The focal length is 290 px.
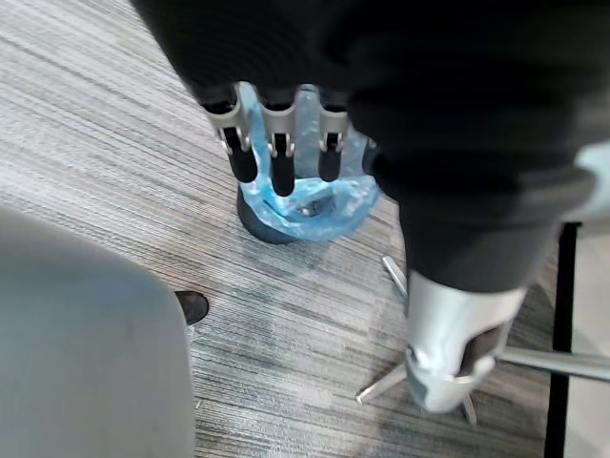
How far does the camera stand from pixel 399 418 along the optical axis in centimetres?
62.6

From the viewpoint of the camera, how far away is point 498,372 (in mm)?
745

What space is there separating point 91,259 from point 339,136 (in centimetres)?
12.4

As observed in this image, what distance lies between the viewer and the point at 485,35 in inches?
1.58

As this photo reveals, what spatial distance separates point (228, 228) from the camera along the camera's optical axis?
1.869 ft

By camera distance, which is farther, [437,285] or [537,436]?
[537,436]

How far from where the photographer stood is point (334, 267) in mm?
638

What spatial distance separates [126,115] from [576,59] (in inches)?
26.23

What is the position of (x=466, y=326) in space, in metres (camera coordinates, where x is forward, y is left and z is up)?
(0.063, -0.033, -0.020)

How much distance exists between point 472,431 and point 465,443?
0.031 meters

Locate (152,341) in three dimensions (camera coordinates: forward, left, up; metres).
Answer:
(0.123, 0.069, -0.045)

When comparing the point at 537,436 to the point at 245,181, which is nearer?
the point at 245,181

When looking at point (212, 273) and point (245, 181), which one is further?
point (212, 273)

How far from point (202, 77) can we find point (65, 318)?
3.29 inches

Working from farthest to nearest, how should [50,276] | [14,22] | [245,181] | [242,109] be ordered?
[14,22] → [245,181] → [242,109] → [50,276]

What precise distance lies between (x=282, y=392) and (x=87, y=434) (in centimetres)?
52.8

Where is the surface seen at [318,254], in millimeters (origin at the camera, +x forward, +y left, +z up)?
(631, -12, -38)

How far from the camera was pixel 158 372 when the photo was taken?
4.73 inches

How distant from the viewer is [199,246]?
0.543m

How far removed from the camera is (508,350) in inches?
19.83

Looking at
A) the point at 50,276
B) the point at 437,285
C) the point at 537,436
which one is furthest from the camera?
the point at 537,436

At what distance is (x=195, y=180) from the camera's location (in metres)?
0.564

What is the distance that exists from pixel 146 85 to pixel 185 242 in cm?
32.3
